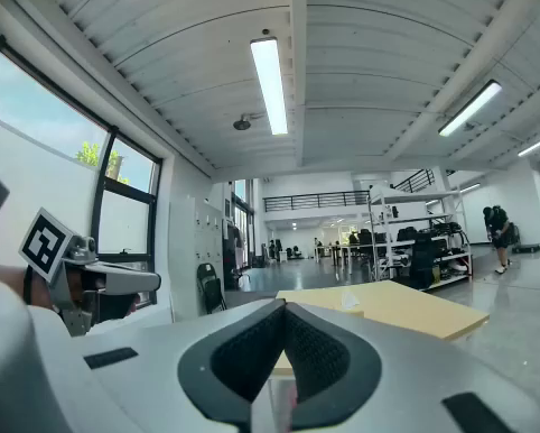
Q1. How far into the scene is the spot at pixel x=434, y=255, counting from the camera? Reply in plain English.
A1. 5.3 ft.

Q2. Is the spot at pixel x=163, y=220 nearer to the point the photo was taken from than the spot at pixel x=430, y=176? Yes or no?
A2. yes

Q3. Of the spot at pixel x=362, y=209 and the spot at pixel x=332, y=167, which is a longer way from the camera? Reply in plain English.
A3. The farther one is the spot at pixel x=362, y=209.

Q4. Estimate the distance between the camera and the spot at pixel x=443, y=165. Reply in plain English.
A4. The spot at pixel x=443, y=165 sits about 8.5 ft away.

Q5. Check whether the distance from the camera to the spot at pixel x=402, y=282 is below 4 ft. Yes or no?
A5. no

Q6. how far is it the spot at pixel x=402, y=282 to the spot at pixel x=332, y=167
Reply in plain English.
A6. Just about 7.5 ft.

Q7. Length of the straight line joining the spot at pixel x=163, y=220 and the spot at pixel x=430, y=176? Reply in plain English.
A7. Approximately 22.1 ft.

